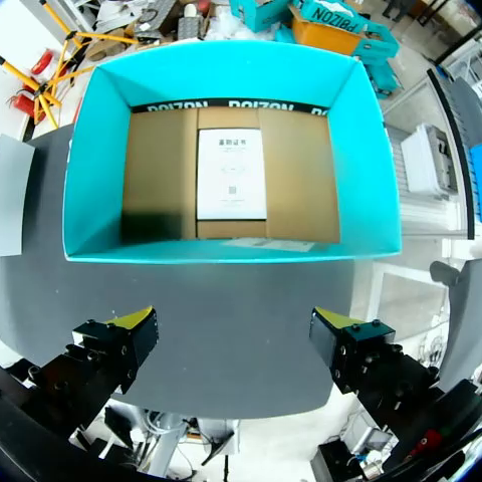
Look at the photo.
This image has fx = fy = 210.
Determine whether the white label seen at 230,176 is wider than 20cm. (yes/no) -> No.
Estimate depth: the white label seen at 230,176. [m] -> 0.347m.
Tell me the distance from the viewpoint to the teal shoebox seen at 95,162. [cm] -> 24.8cm.
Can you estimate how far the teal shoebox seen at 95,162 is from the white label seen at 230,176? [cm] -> 22.0cm.
